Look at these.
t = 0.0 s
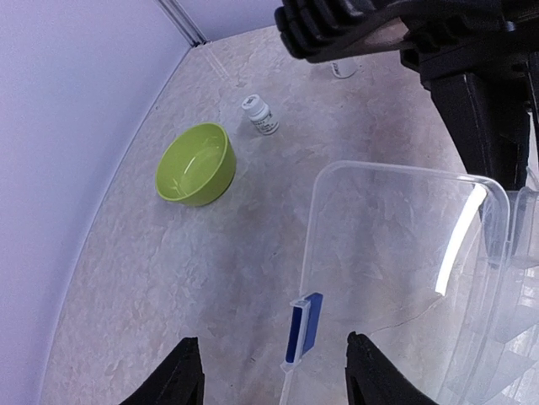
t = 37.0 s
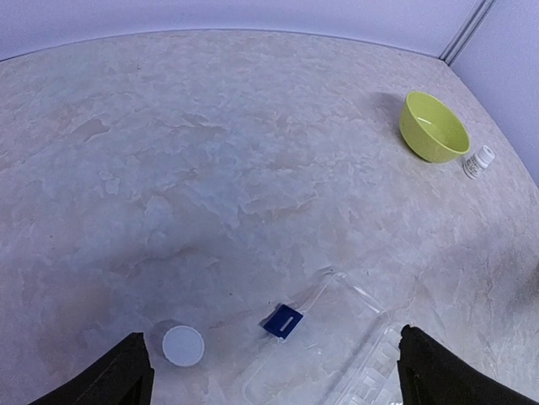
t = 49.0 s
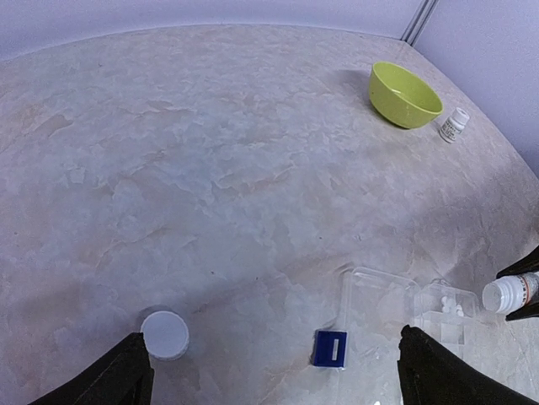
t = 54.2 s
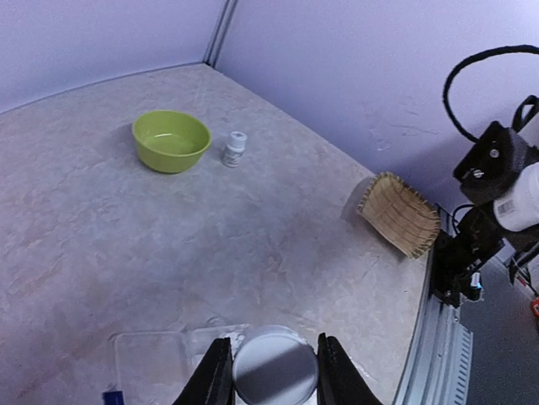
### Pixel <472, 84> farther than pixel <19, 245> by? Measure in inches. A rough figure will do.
11 in

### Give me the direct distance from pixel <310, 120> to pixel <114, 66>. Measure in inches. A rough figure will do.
20 in

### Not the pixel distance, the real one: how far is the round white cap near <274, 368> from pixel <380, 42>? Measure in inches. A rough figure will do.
27 in

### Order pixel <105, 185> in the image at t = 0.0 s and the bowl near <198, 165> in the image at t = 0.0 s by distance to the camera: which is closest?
The bowl near <198, 165> in the image at t = 0.0 s

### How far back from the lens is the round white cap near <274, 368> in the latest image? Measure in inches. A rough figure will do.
3 in

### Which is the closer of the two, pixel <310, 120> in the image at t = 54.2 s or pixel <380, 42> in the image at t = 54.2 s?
Pixel <380, 42> in the image at t = 54.2 s

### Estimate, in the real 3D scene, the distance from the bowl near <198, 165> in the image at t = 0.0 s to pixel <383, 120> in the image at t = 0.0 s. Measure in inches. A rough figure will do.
10 in

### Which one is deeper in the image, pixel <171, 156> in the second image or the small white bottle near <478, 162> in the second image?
The small white bottle near <478, 162> in the second image

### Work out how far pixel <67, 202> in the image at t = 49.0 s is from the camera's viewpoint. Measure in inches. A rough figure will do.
8 in

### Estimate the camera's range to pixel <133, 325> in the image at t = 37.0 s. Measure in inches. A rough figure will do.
7 in

